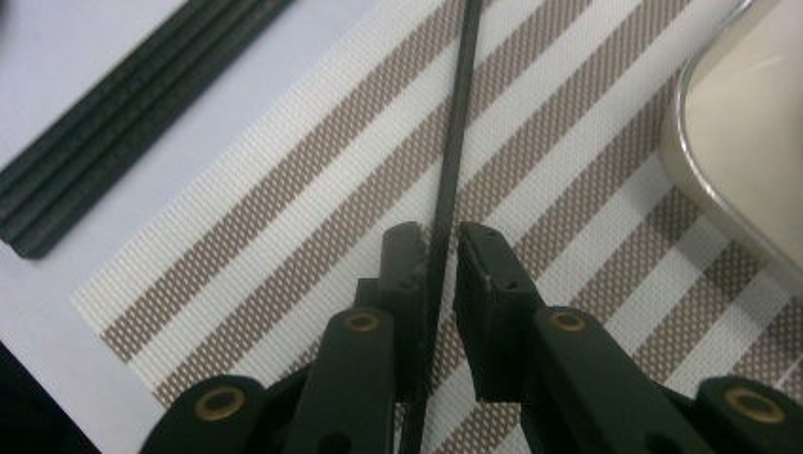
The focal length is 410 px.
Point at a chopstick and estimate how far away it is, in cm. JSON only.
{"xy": [122, 122], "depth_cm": 12.3}
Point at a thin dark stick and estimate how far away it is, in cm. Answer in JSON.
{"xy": [461, 91], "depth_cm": 12.5}
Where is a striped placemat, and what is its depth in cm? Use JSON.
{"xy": [213, 299], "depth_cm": 11.9}
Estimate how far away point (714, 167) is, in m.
0.121
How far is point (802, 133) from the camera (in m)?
0.122
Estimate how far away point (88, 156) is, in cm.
12.1
